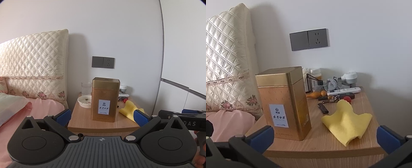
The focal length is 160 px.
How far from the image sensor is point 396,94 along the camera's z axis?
0.709 meters

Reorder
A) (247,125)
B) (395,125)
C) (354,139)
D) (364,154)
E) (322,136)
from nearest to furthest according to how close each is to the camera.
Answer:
(364,154) < (354,139) < (322,136) < (247,125) < (395,125)

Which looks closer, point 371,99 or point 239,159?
point 239,159

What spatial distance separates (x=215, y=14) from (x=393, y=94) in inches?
41.52

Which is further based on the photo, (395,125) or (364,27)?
(395,125)

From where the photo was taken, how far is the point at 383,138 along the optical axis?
10.5 cm

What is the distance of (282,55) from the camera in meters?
0.747

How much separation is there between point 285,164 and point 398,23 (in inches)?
28.01

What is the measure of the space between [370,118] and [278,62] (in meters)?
0.509

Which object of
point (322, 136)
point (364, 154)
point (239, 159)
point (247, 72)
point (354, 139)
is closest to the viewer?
point (239, 159)

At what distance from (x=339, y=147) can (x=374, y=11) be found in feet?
1.931

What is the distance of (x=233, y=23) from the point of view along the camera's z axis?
629 millimetres

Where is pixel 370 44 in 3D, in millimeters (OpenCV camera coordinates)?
(270, -178, 667)

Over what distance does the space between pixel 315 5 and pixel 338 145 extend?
585 mm

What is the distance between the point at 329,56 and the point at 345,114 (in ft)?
1.214

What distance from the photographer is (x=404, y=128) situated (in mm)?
755

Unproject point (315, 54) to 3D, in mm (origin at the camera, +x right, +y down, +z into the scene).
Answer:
(27, -135, 722)

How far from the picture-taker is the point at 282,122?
387mm

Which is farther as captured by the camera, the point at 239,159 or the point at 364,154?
the point at 364,154

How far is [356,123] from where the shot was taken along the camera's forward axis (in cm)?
37.4

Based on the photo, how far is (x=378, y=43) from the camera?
2.158ft

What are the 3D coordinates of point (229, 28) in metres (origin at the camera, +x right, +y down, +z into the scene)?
(-0.363, -0.250, 0.628)

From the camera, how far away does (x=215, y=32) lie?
63.7 centimetres
